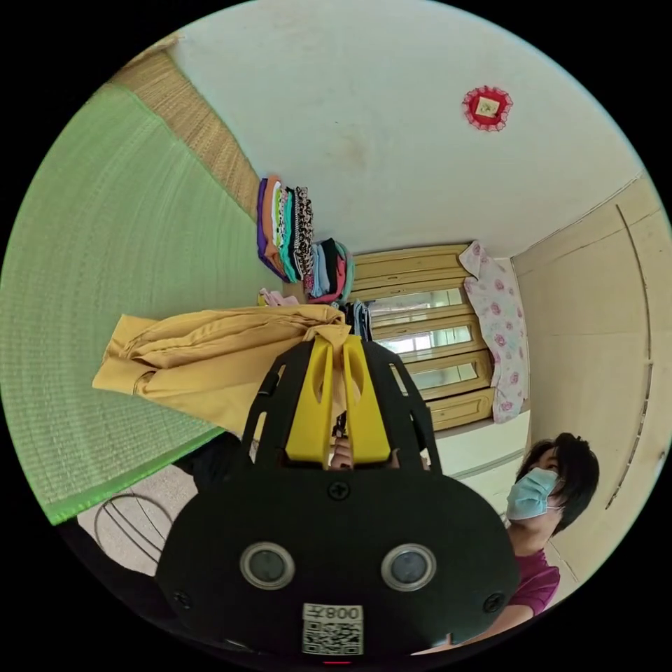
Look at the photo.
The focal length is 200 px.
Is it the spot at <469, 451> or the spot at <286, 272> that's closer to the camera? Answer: The spot at <286, 272>.
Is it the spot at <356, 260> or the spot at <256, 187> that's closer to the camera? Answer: The spot at <256, 187>.
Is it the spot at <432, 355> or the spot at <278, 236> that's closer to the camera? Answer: The spot at <278, 236>.
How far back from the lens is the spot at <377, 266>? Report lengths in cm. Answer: Around 203 cm.
